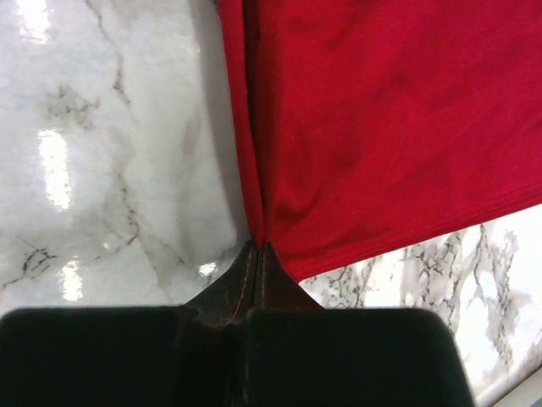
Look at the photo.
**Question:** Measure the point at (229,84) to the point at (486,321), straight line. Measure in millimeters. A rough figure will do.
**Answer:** 234 millimetres

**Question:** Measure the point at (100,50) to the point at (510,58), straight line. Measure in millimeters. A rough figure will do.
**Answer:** 182 millimetres

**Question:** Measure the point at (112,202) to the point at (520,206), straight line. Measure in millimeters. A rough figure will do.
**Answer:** 222 millimetres

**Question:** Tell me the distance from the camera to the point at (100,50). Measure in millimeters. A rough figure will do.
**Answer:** 112 millimetres

